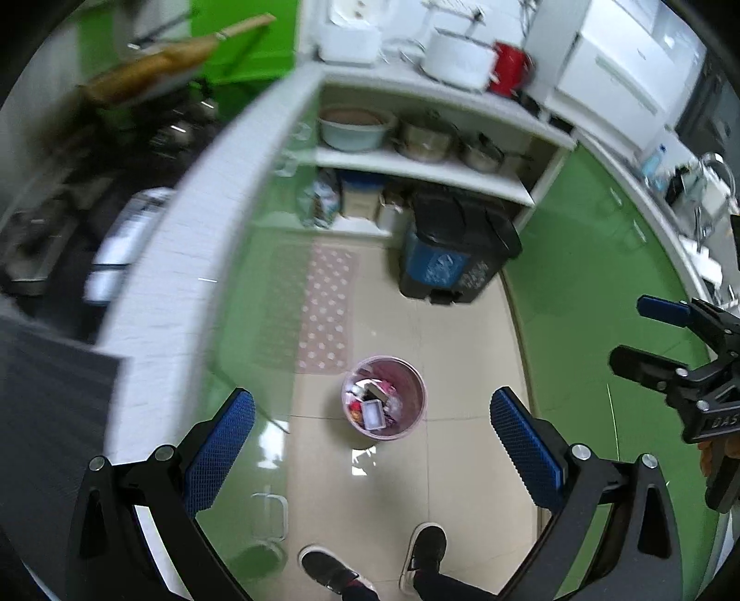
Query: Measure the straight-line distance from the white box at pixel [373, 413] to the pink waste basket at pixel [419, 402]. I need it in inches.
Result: Roughly 6.5 inches.
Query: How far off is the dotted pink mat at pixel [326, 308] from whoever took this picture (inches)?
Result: Depth: 43.7 inches.
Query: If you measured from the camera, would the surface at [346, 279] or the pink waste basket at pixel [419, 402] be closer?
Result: It looks like the pink waste basket at pixel [419, 402] is nearer.
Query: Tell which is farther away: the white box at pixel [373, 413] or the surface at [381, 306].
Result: My answer is the surface at [381, 306].
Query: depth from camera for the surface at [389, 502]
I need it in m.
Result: About 0.778 meters.
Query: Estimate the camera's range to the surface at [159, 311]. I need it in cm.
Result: I'd estimate 17.6 centimeters.
